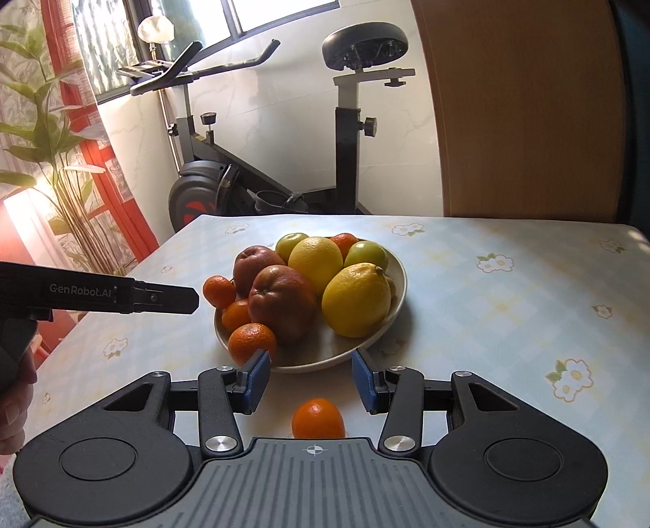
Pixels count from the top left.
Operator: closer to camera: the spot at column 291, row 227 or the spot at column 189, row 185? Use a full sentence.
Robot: Of the spot at column 291, row 227 and the spot at column 189, row 185, nearest the camera position is the spot at column 291, row 227.
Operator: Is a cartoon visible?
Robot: no
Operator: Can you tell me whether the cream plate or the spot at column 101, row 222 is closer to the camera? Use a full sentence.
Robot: Depth-wise, of the cream plate and the spot at column 101, row 222, the nearer is the cream plate.
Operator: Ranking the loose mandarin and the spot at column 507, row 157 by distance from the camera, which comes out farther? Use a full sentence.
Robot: Checking the loose mandarin against the spot at column 507, row 157, the farther from the camera turns out to be the spot at column 507, row 157.
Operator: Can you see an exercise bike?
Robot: yes
